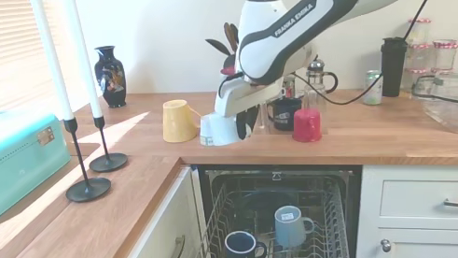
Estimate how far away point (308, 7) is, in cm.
59.0
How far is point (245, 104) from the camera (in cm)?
86.6
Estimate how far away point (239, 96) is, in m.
0.839
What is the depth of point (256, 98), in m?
0.889
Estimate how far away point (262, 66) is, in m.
0.668
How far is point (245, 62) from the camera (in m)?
0.684
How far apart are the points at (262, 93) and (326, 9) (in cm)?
34.3
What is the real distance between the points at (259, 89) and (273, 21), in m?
0.183
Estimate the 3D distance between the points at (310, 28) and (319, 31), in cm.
1.6
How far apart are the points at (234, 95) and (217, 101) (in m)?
0.040
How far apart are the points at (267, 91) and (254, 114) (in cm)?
6.7
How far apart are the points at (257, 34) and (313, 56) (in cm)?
14.9
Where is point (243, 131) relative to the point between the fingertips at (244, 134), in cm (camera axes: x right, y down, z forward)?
-0.3, -0.7, -2.9
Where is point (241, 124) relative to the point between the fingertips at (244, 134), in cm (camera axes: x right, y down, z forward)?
-1.0, -2.3, -3.5
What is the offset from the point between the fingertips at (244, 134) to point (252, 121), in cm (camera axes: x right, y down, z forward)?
1.9, -3.3, -2.6
